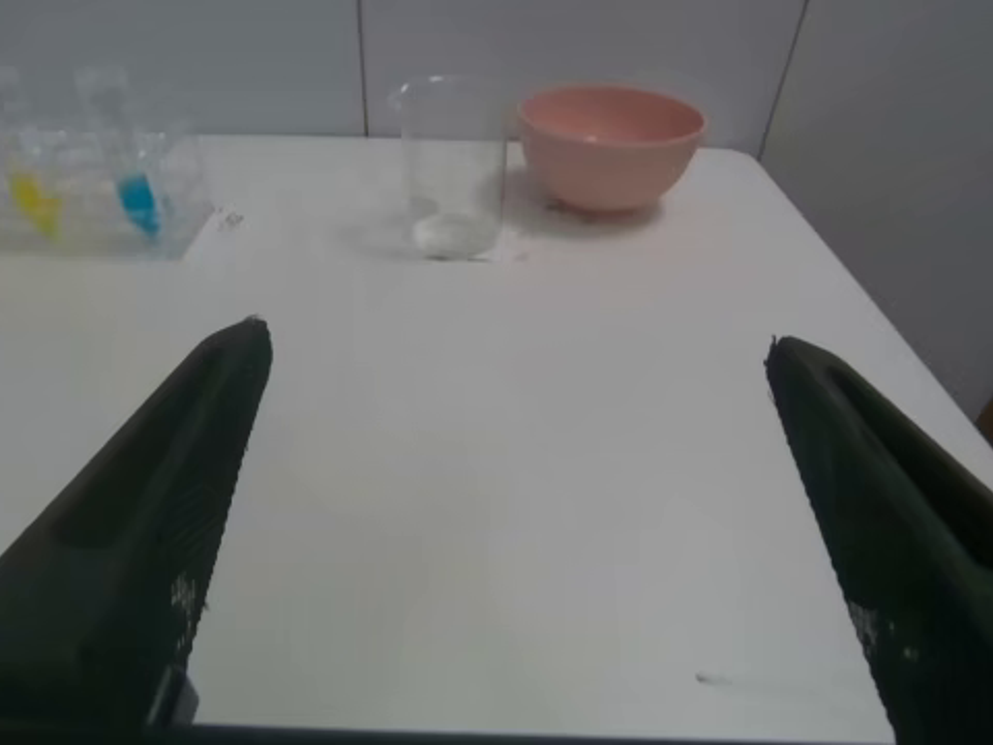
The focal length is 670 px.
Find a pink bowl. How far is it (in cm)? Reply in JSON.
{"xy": [636, 125], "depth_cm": 58.4}
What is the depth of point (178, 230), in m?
0.49
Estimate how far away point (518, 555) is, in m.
0.29
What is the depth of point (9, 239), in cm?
49.1
